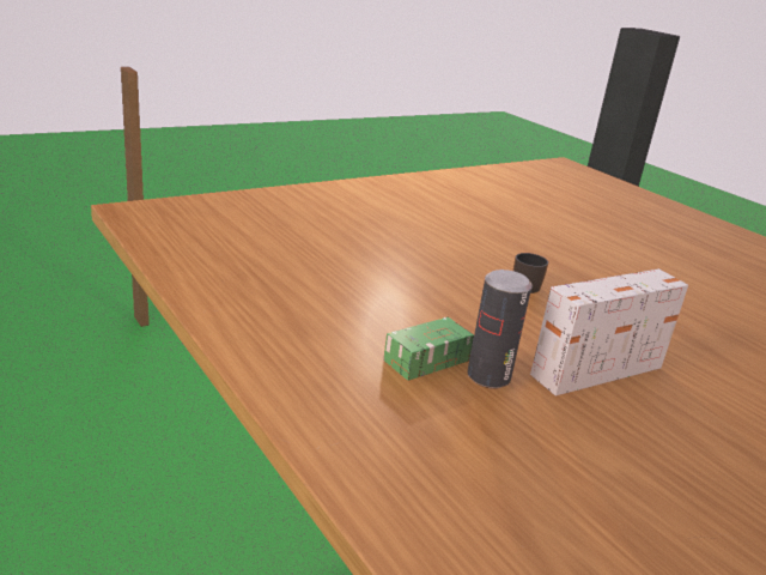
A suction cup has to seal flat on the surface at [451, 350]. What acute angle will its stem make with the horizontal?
~0 deg.
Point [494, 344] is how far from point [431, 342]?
~7.8 cm.
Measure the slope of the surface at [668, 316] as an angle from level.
~90 deg.
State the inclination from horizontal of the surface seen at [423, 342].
~1 deg.
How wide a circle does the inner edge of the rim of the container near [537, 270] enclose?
~4.6 cm.
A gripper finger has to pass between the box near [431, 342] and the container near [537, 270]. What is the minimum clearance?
~21.6 cm.
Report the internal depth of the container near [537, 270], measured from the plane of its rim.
~4.2 cm.
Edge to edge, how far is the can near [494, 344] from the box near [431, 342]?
~1.3 cm.
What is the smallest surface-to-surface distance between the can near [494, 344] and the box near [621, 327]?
~2.9 cm.
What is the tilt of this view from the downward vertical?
~64 deg.
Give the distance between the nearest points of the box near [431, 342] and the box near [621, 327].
~7.6 cm.
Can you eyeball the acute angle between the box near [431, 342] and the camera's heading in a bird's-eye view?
~51 deg.
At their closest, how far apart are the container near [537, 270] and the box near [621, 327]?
~17.8 cm.
